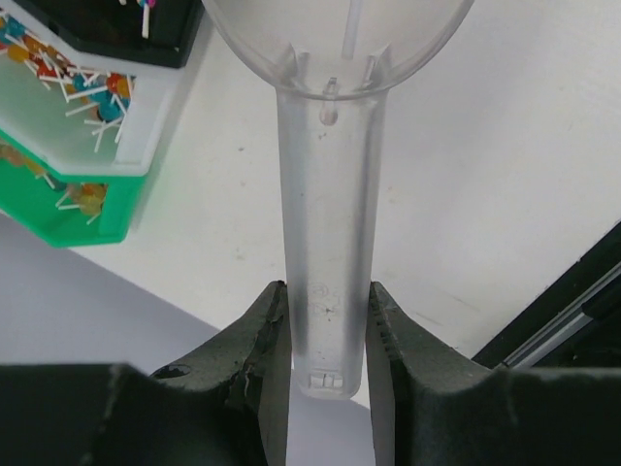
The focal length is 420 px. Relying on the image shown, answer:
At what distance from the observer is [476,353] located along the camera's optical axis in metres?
0.389

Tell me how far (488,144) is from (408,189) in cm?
6.8

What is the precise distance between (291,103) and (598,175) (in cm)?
24.1

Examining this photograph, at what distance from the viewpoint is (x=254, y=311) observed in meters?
0.111

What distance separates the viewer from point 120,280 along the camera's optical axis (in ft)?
2.071

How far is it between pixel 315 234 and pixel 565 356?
0.339m

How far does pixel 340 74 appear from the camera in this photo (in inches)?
3.52

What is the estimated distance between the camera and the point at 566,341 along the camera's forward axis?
341 millimetres

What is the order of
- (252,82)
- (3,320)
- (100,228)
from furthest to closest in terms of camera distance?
1. (3,320)
2. (100,228)
3. (252,82)

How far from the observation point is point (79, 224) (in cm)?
45.5

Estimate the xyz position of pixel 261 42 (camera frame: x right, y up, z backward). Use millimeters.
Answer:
(-10, 41, -91)

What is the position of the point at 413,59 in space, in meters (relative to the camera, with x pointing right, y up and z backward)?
(0.022, 0.037, -0.088)

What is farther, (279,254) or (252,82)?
(279,254)

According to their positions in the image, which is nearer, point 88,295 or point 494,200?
point 494,200

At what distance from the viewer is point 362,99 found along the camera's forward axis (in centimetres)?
9.3

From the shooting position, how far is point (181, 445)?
5.2cm

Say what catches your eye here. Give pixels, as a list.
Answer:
- clear plastic scoop (331, 194)

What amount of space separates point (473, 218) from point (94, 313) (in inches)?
20.43
